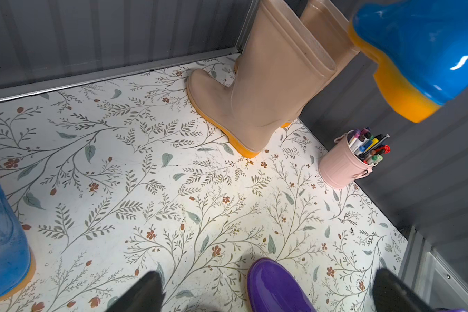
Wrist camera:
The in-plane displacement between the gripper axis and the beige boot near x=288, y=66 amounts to 0.036 meters right and 0.029 meters up.
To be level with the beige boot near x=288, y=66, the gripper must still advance 0.328 meters.
